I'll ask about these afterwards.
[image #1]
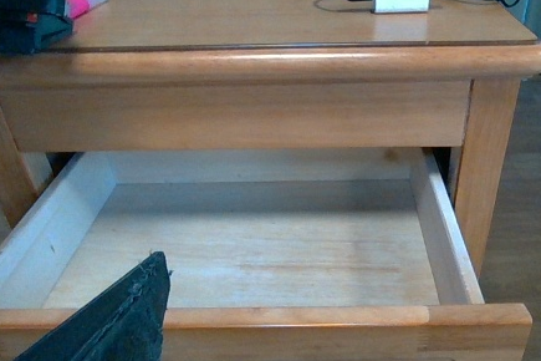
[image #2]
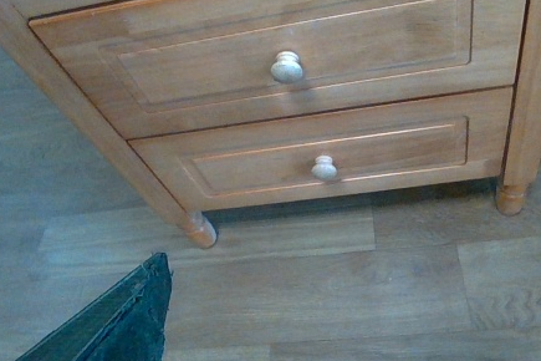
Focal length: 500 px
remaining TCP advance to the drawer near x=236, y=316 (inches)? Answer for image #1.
4.5 in.
